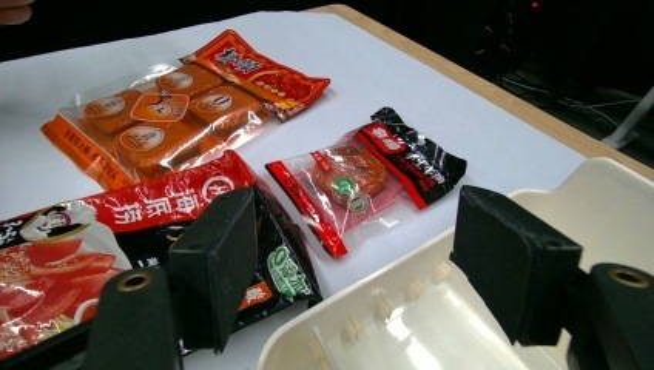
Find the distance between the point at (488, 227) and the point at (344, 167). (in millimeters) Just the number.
208
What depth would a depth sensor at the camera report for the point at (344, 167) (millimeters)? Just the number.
287
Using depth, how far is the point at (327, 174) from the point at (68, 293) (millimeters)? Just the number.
191
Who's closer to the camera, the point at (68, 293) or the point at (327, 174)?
point at (68, 293)
